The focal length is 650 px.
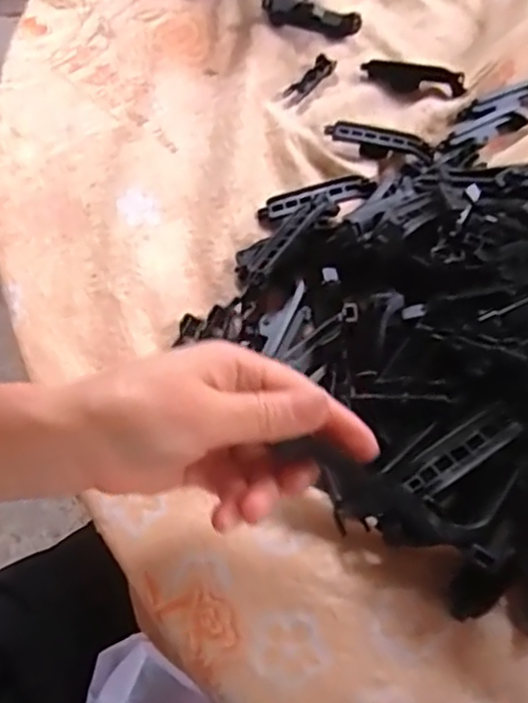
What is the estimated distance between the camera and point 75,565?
568 mm

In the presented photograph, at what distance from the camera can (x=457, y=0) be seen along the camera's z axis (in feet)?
1.910

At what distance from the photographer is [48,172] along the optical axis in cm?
43.5

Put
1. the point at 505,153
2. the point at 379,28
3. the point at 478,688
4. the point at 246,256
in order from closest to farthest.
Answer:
1. the point at 478,688
2. the point at 246,256
3. the point at 505,153
4. the point at 379,28

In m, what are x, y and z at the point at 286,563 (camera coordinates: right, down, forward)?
(0.010, 0.103, 0.312)

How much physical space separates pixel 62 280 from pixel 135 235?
5.5 cm

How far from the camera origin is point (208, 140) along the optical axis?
458 mm

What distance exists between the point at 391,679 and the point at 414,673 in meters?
0.011

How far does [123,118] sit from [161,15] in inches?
4.94

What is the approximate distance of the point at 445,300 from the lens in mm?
339

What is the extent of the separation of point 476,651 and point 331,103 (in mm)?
373

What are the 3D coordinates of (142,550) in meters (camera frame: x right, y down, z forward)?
(-0.060, 0.097, 0.306)

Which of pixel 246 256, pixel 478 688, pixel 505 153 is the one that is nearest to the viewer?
pixel 478 688

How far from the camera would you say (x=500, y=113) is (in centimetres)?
48.4

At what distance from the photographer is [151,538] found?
309 mm

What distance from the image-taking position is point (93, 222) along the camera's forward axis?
408 mm

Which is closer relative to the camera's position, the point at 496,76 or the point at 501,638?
the point at 501,638

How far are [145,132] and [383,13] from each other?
0.235 metres

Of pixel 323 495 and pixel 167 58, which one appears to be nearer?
pixel 323 495

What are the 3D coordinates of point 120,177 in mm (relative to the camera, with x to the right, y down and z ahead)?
(-96, -113, 431)

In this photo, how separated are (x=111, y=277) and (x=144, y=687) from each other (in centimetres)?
36.7

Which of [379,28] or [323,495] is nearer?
[323,495]

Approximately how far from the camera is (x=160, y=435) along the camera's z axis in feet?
0.822
